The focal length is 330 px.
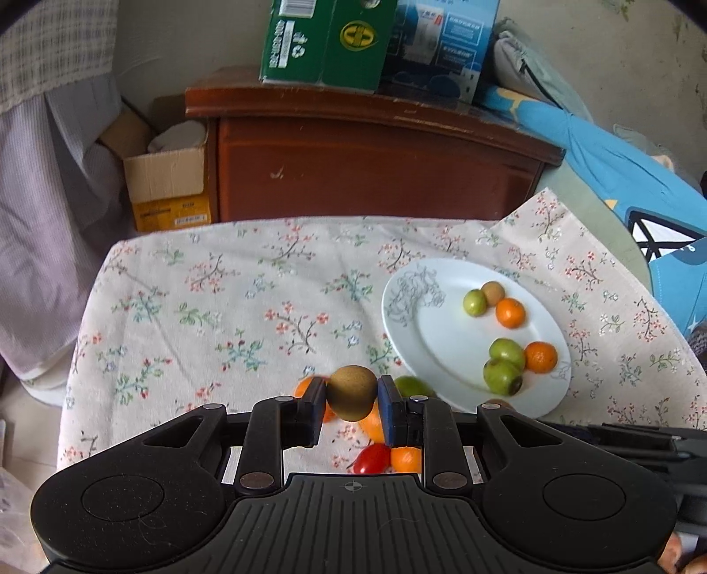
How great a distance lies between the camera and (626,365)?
0.30 metres

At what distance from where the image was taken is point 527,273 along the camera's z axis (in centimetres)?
41.6

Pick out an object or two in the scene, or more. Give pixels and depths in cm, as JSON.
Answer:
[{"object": "white plate", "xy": [424, 326], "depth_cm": 29.9}, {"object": "red tomato", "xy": [372, 458], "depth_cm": 19.2}, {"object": "green fruit", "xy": [410, 386], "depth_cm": 22.7}, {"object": "small orange", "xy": [405, 459], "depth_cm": 18.9}, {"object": "brown kiwi", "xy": [351, 393], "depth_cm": 14.5}, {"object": "wooden cabinet", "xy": [375, 172], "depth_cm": 36.1}]

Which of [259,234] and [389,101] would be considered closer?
[389,101]

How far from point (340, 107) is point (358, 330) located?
0.21 meters

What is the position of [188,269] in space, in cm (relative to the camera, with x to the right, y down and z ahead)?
(-16.9, -3.7, 30.5)

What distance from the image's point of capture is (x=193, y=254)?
0.32 metres

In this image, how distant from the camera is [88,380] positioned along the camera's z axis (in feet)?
0.63

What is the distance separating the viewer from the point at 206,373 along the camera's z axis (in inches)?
9.04

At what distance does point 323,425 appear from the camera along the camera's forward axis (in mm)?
220

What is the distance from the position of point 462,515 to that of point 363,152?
1.163 ft

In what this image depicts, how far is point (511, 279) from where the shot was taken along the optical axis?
1.259 feet

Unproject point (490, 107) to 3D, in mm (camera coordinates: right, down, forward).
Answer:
(259, -379, 509)

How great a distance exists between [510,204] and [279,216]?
34.0 cm

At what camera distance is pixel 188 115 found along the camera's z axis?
0.806 feet

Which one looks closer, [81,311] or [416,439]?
[416,439]

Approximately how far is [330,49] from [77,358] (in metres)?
0.35

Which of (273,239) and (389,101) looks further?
(273,239)
